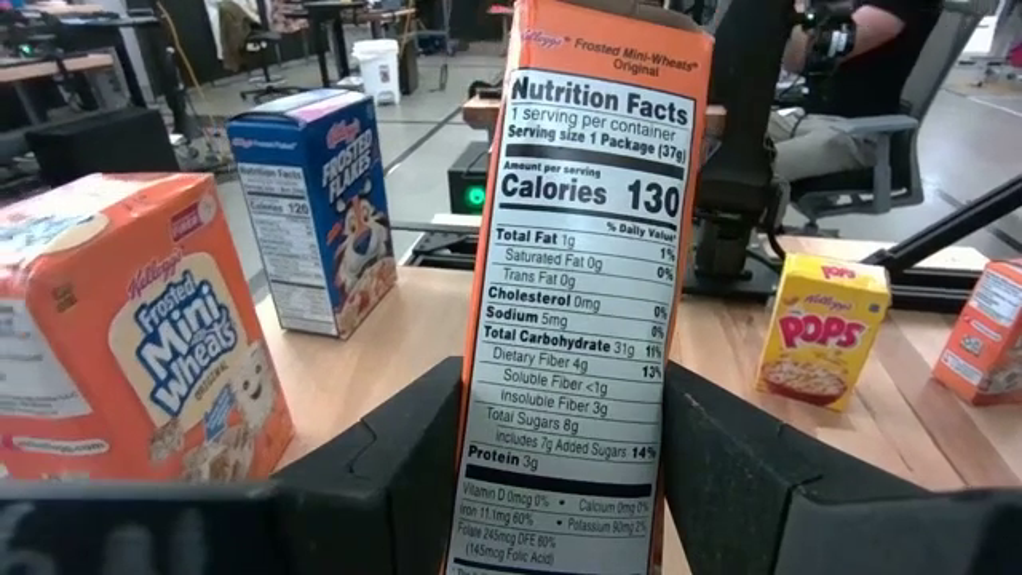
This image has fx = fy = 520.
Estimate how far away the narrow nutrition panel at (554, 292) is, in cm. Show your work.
Physical size ≈ 3.7 cm
Edges: (473, 284), (677, 305)
Size in the image = √((677 − 473)² + (305 − 284)²) = 205 px
Depth = focal length × physical size ÷ size in the image = 520 × 3.7 ÷ 205 = 9.4 cm
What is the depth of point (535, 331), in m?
0.090
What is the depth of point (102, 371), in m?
0.133
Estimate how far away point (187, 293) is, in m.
0.164
